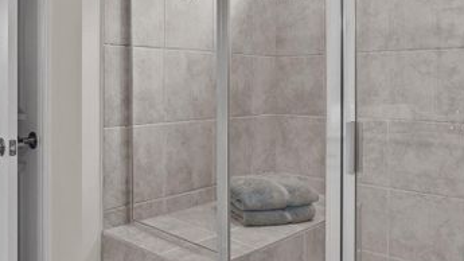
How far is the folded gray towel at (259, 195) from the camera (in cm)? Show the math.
Endpoints: (229, 193), (289, 193)
True span ~ 19.1 cm
Apparent span = 289 - 229 = 60 px
Focal length ~ 510 px
Distance = focal length * true span / apparent span = 510 * 19.1 / 60 = 162.3 cm
